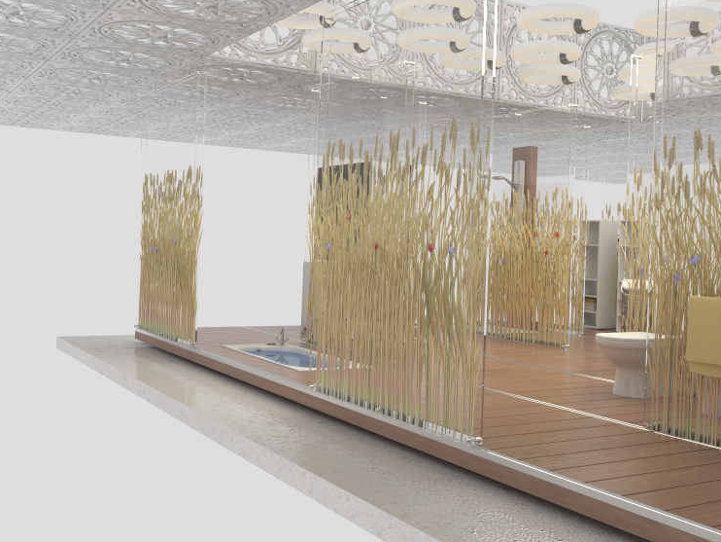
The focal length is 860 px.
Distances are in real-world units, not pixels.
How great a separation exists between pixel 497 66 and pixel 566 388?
4.13 m

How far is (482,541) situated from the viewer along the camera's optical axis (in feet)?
11.6

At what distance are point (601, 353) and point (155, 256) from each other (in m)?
4.74

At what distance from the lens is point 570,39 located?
10.8 metres

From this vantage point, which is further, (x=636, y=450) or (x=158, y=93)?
(x=158, y=93)

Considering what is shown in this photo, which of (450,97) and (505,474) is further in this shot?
(450,97)

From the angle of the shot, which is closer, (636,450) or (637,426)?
(636,450)

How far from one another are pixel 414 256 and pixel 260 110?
7.27 metres

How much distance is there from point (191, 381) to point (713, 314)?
4.26m

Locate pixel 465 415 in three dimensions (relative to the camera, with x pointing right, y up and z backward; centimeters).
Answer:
(54, -75, -448)

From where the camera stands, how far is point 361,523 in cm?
405

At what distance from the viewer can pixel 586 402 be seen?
5936 mm

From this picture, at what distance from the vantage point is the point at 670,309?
4900mm

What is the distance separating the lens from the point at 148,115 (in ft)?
31.0

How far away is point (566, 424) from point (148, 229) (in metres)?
5.65

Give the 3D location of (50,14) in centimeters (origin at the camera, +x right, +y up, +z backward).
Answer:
(-251, 207, -689)

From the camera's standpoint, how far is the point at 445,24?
4.68 metres

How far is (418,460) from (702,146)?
7.66 feet

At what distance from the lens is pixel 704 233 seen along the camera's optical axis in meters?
4.71

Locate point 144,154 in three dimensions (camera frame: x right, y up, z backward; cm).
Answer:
(-240, 130, -953)

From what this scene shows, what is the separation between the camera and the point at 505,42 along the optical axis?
1027cm

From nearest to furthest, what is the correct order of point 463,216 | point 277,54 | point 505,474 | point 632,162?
point 505,474
point 463,216
point 632,162
point 277,54

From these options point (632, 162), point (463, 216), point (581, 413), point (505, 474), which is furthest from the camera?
point (632, 162)
